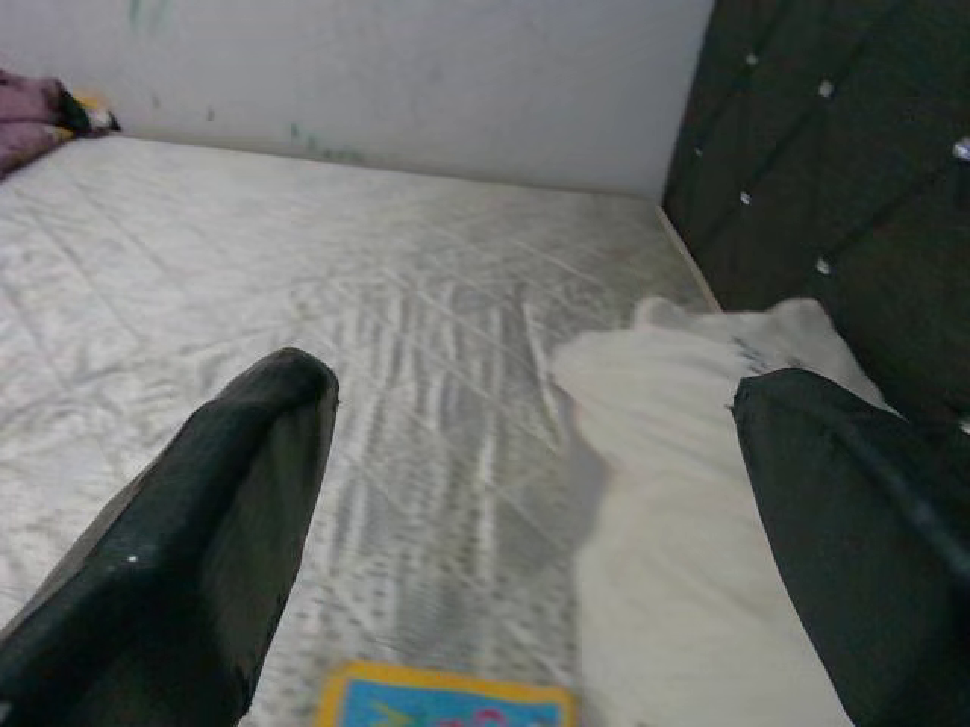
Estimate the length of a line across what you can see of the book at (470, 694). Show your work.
Actual span ≈ 19.3 cm
Edge pixels: (322, 694), (572, 694)
Span in the image = 572 - 322 = 250 px
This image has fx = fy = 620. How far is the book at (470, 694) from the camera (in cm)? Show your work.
Distance from the camera = focal length * actual span / span in the image = 620 * 19.3 / 250 = 47.9 cm
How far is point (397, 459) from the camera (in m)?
0.669
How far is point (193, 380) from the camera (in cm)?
73.8
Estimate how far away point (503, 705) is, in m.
0.473
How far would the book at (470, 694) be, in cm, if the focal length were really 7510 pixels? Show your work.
Distance from the camera = focal length * actual span / span in the image = 7510 * 19.3 / 250 = 579.8 cm
